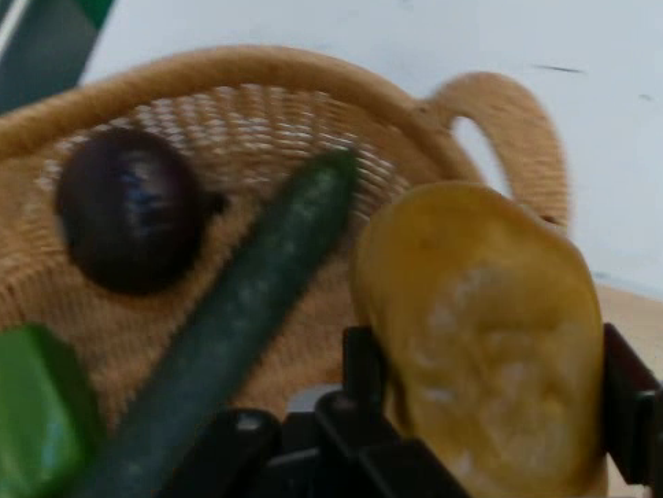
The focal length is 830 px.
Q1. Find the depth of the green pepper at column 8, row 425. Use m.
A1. The depth is 0.358 metres.

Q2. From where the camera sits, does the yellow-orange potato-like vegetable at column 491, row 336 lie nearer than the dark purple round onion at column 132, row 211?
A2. Yes.

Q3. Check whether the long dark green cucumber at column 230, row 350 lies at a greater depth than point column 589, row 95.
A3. No.

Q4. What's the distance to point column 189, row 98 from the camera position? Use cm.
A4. Around 41.8 centimetres.

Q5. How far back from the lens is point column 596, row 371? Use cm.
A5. 16.4 centimetres.

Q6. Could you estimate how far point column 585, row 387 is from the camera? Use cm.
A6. Roughly 16.1 centimetres from the viewpoint.

